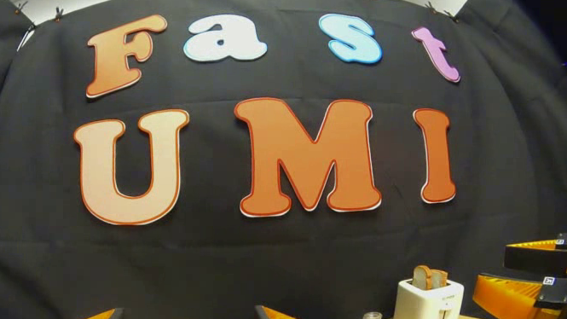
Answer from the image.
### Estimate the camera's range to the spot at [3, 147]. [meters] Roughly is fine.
0.45 meters.

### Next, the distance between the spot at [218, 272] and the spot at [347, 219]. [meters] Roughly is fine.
It's about 0.34 meters.

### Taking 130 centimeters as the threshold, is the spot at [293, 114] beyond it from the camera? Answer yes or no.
No.

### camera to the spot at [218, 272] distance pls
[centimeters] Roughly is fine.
56 centimeters from the camera.

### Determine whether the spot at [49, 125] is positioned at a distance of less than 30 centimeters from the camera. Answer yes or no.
No.

